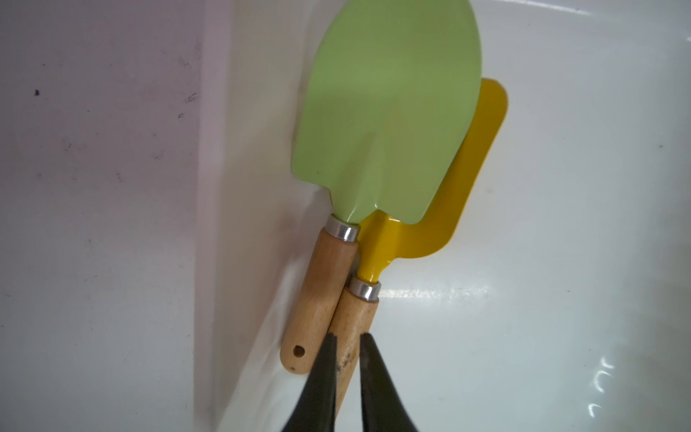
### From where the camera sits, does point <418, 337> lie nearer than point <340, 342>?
No

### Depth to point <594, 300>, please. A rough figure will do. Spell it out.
One hundred forty-six millimetres

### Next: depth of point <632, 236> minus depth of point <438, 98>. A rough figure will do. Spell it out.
Thirty-eight millimetres

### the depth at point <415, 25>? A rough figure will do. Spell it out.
Ninety-four millimetres

